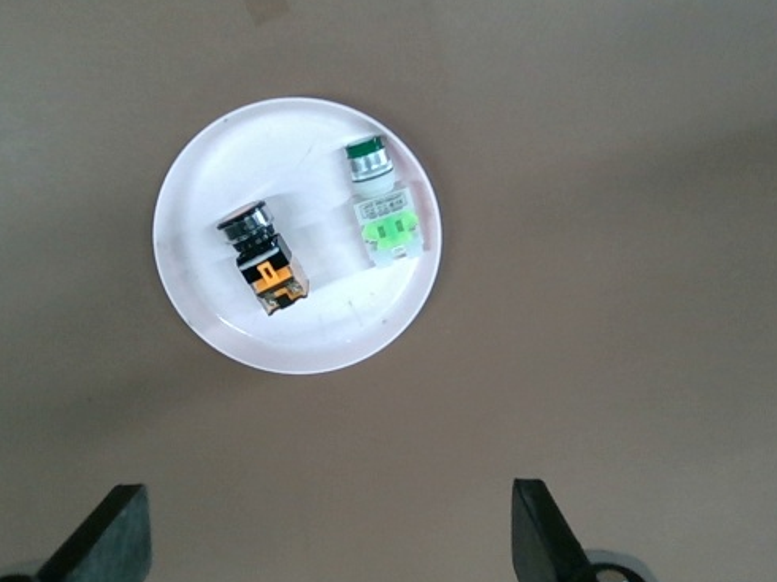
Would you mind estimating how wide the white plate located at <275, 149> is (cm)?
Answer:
19 centimetres
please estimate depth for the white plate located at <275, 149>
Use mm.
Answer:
394 millimetres
